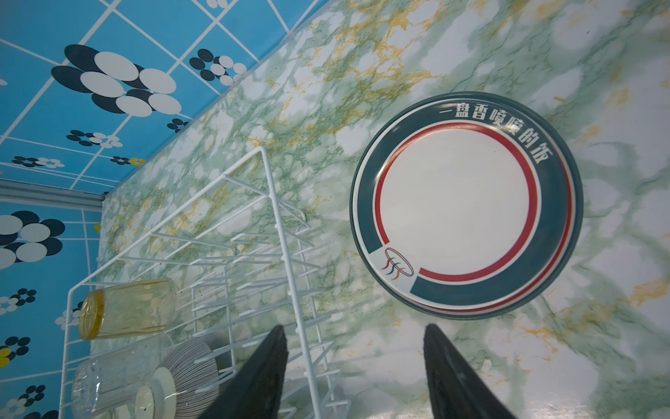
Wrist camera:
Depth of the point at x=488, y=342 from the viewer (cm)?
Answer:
Depth: 20.7 centimeters.
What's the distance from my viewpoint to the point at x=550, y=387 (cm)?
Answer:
18.4 centimeters from the camera.
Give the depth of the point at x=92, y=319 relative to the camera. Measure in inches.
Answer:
That's 12.8 inches.
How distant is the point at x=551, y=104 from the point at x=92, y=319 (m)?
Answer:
They're about 0.604 meters apart.
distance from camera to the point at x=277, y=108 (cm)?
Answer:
Around 38.5 centimeters.
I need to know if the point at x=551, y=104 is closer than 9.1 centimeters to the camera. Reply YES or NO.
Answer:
NO
